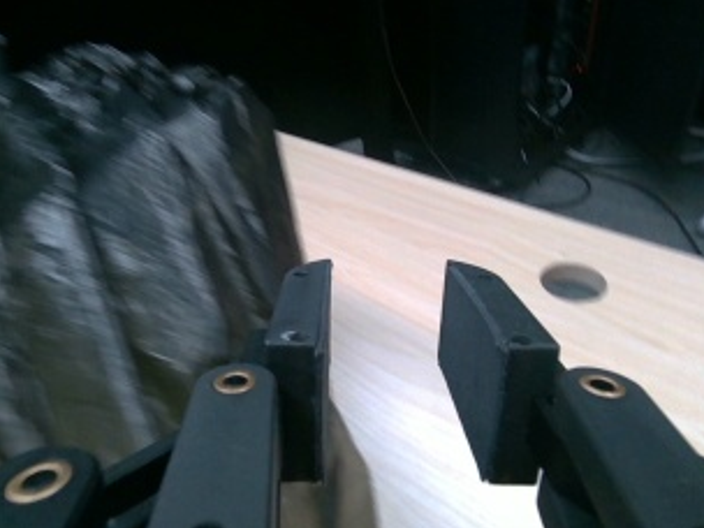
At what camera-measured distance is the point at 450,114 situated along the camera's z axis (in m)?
1.660

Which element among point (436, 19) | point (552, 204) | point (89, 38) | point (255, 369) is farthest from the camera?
point (552, 204)

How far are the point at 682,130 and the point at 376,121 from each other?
89.5 cm

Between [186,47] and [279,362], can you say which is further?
[186,47]

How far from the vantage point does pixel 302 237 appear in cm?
50.4

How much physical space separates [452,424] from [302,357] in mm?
267

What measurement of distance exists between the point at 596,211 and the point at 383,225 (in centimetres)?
138.8

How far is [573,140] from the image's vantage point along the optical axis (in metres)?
1.920

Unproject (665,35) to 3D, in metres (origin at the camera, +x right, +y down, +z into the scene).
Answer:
(0.916, -0.668, 1.487)

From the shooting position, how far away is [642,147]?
66.00 inches

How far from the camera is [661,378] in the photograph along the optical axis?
0.327 meters

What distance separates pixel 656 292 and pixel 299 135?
136.3 cm

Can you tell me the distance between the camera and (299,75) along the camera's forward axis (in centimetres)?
153.1

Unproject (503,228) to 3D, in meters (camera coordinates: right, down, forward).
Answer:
(0.143, -0.034, 0.482)

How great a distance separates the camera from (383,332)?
38.7cm

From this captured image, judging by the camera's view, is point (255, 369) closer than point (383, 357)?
Yes

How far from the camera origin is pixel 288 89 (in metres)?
1.524

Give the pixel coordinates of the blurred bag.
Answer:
(22, 251)
